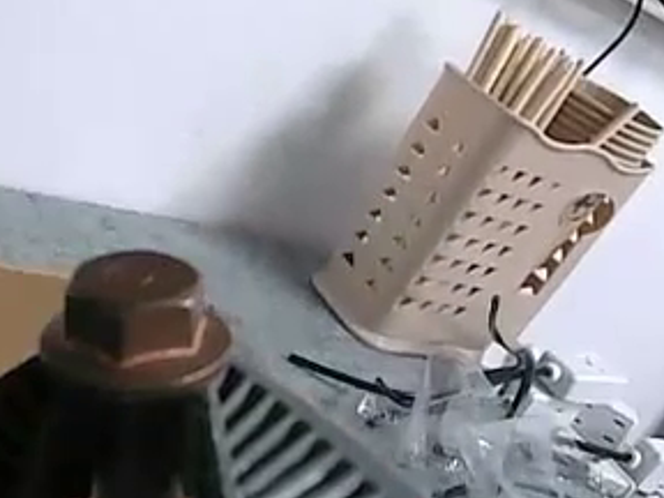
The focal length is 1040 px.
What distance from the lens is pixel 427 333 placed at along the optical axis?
657 mm

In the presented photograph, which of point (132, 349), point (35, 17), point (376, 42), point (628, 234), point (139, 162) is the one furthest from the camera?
point (628, 234)

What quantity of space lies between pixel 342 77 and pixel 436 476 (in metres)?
0.262

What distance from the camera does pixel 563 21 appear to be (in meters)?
0.768

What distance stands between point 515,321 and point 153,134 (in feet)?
0.896

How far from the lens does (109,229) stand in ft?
1.873

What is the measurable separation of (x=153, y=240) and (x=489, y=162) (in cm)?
19.3

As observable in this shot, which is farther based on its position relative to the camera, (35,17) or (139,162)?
(139,162)

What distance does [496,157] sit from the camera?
0.597 m

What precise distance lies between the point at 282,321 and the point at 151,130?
0.434ft

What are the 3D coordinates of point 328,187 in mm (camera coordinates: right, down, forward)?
(-2, -41, 709)

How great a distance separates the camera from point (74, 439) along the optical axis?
0.115 metres

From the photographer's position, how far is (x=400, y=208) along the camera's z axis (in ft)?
2.070

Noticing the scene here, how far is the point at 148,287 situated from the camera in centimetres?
11.6

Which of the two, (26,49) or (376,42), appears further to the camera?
(376,42)

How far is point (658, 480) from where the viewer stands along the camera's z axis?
58.8 cm

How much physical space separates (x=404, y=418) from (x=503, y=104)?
0.203 metres

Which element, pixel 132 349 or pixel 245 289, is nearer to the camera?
pixel 132 349

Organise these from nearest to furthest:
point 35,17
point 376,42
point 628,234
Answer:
1. point 35,17
2. point 376,42
3. point 628,234

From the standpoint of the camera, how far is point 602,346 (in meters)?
1.017

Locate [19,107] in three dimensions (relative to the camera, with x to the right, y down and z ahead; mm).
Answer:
(-162, -74, 523)

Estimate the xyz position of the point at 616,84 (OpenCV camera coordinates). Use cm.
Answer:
(20.5, -12.1, 79.9)

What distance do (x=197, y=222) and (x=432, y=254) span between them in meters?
0.145
